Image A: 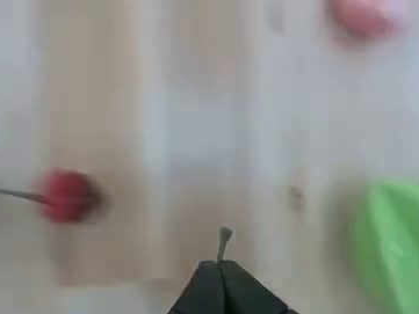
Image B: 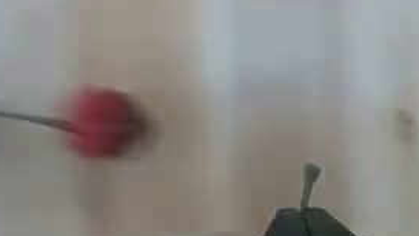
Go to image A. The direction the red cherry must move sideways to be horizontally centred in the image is right.
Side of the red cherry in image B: left.
